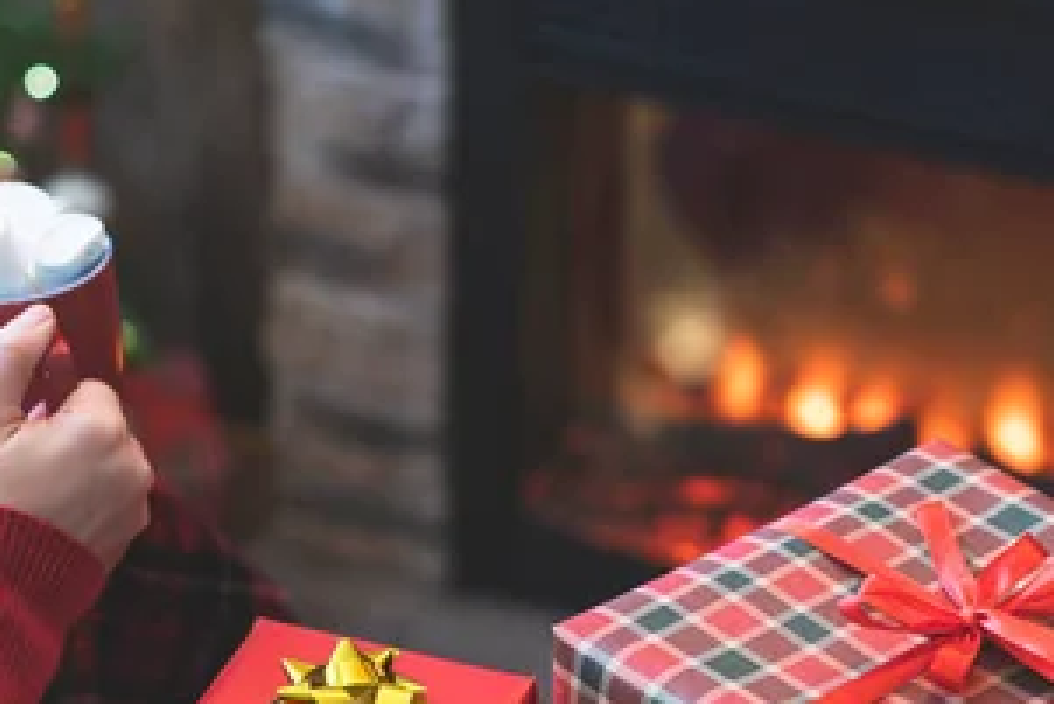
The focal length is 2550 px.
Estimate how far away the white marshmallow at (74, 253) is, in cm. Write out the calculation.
Endpoints: (31, 245), (107, 245)
Actual size ≈ 3.8 cm
Size in pixels = 107 - 31 = 76 px
Distance = focal length * actual size / size in pixels = 2550 * 3.8 / 76 = 127.5 cm
